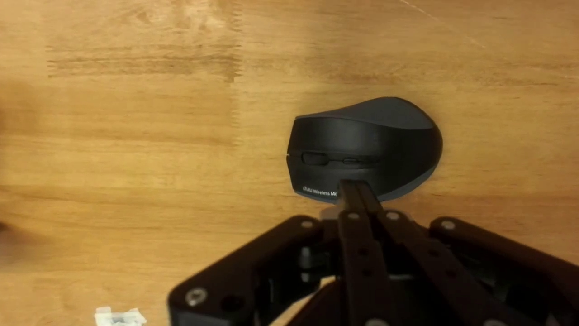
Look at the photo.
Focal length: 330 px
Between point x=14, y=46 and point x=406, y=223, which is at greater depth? point x=14, y=46
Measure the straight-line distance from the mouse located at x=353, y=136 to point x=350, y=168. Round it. 2 centimetres
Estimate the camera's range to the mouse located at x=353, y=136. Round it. 21 centimetres
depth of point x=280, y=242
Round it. 11 centimetres
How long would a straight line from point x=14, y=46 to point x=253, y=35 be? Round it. 17 centimetres
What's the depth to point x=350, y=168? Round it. 21 centimetres
